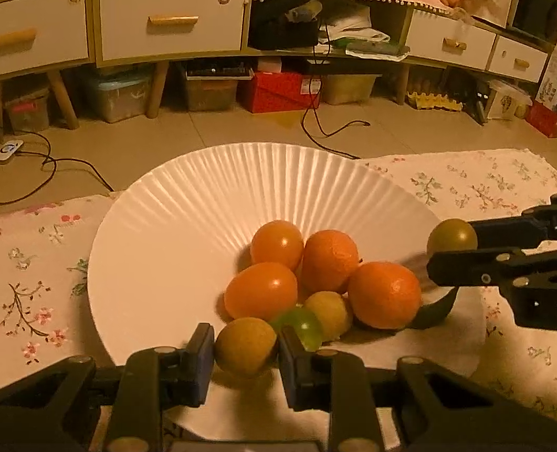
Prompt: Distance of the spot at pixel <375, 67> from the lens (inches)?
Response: Approx. 47.4 in.

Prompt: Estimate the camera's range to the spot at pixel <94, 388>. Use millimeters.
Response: Approx. 84 mm.

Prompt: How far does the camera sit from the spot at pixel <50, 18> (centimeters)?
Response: Approx. 69.8 cm.

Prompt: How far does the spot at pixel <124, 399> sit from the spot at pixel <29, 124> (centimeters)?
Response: Approx. 108.1 cm.

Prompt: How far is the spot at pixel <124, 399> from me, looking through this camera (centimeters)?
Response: Approx. 7.3 cm.

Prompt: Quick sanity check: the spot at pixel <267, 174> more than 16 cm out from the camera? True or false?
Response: True.

